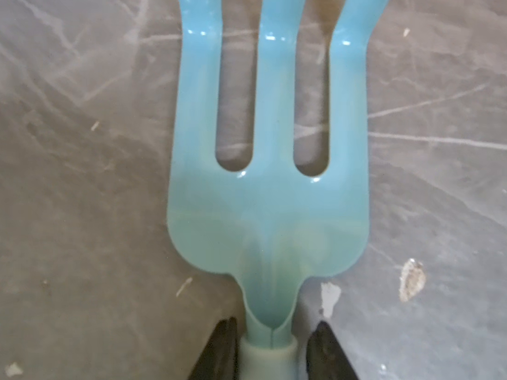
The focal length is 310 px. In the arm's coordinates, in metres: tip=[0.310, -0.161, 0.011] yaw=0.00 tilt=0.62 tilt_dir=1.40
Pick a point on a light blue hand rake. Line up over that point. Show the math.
Light blue hand rake: pixel (266, 224)
Where the gripper would land: (267, 338)
Error right in the image ~ 0.001 m
Error up in the image ~ 0.033 m
Image right, in the arm's axes = (cos(yaw), sin(yaw)) = (cos(0.00), sin(0.00)) = (1.000, 0.000)
Image up, in the arm's axes = (-sin(yaw), cos(yaw)) = (0.000, 1.000)
Move = error right * image right + error up * image up = 0.001 * (1.000, 0.000) + 0.033 * (0.000, 1.000) = (0.001, 0.033) m
Target = tip + move = (0.310, -0.161) + (0.001, 0.033) = (0.311, -0.128) m
Length of the move = sqrt(0.001**2 + 0.033**2) = 0.033 m
Lined up already (within 0.02 m)? 0.033 >= 0.02, so no
